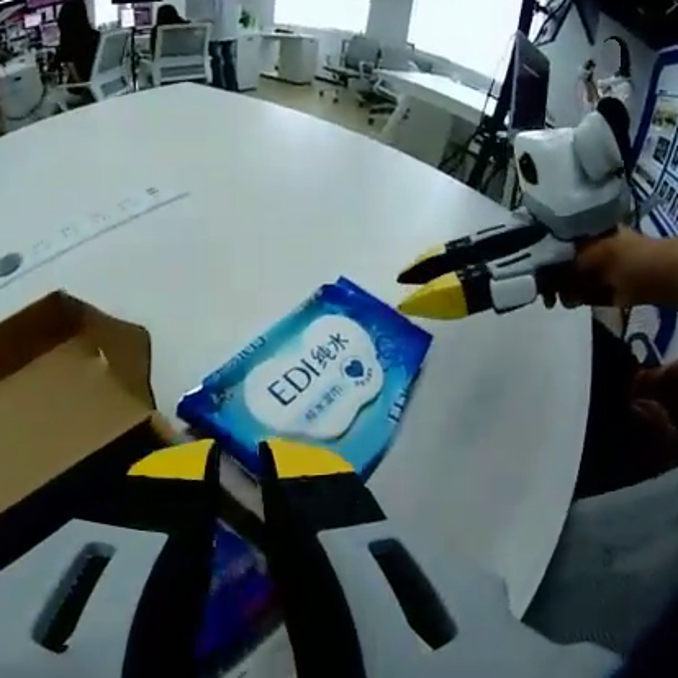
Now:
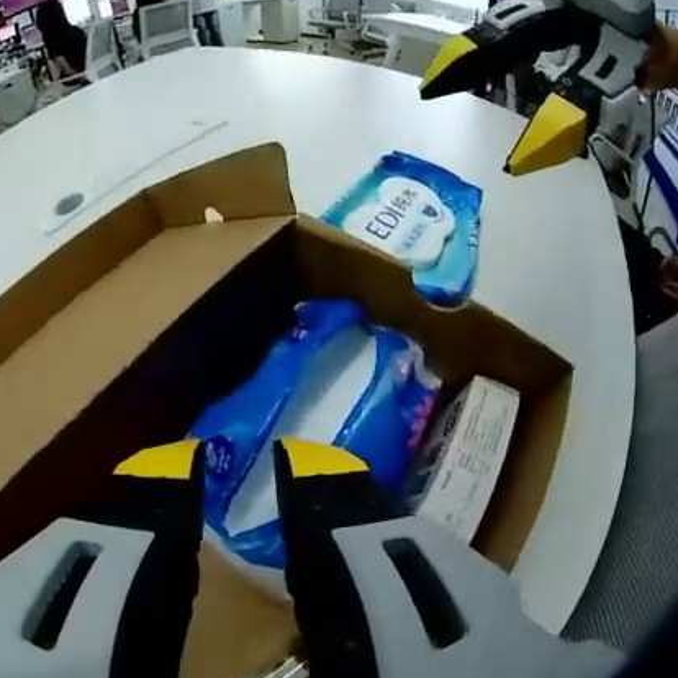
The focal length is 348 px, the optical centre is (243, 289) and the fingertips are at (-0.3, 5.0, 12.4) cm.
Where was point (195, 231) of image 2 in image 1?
[89, 364]
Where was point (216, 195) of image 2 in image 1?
[103, 343]
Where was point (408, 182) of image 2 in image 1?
[345, 322]
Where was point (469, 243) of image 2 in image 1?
[389, 414]
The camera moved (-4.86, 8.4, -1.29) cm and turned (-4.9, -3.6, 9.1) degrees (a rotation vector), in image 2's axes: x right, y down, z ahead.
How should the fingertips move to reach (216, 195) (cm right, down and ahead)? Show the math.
Same point in image 1: (103, 343)
Lens distortion: small
Corrected for the turn = (103, 343) rotated by (4.9, 3.6, -9.1) degrees = (137, 331)
Parallax in y = 331 - 195 = 136 px
Pixels from centre = 331 - 289 = 42 px
Depth = (focal length * move down - pixels from centre * move ahead) / parallax = (348 * 8.4 - 42 * (-1.29)) / 136 = (2923.2 - (-54.18)) / 136 = 2977.38 / 136 = 21.9 cm
Right of the camera = (x - centre x) * depth / focal length = (216 - 243) * 21.9 / 348 = -1.7 cm
Down from the camera = (y - centre y) * depth / focal length = (195 - 289) * 21.9 / 348 = -5.9 cm
From the fingertips = (right, down, depth) - fingertips = (-1.7, -5.9, 21.9) - (-0.3, 5.0, 12.4) = (-1.4, -10.9, 9.5) cm
Is that point where the fingertips would close? no
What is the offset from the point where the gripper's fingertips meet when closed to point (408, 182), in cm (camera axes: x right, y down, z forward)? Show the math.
Same point in image 1: (345, 322)
Lens distortion: too large to triangulate
Depth by eye ≈ 26.9 cm
Right of the camera ≈ 14.5 cm
Down from the camera ≈ -9.3 cm
From the fingertips = (right, down, depth) - fingertips = (14.5, -9.3, 26.9) - (-0.3, 5.0, 12.4) = (14.8, -14.3, 14.5) cm
Is that point where the fingertips would close? no
